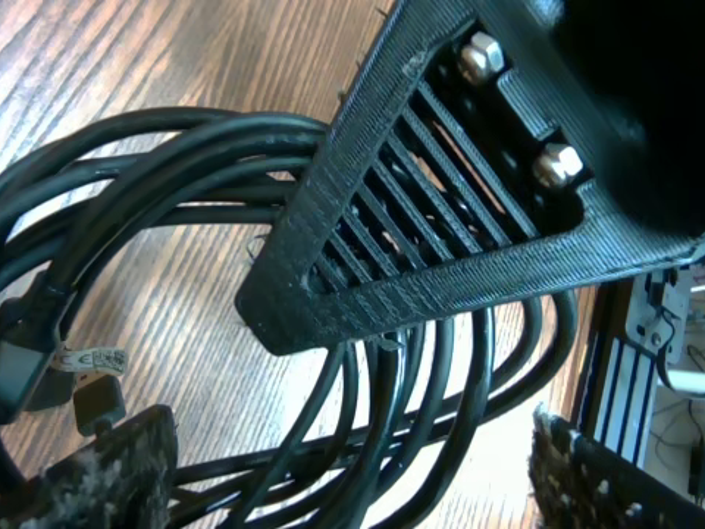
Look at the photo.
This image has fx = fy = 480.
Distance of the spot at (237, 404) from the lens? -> 8.5 inches
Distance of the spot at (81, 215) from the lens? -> 3.9 inches
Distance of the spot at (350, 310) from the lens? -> 3.4 inches
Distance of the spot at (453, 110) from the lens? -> 3.2 inches
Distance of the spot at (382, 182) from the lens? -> 3.3 inches
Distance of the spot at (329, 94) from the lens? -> 9.7 inches
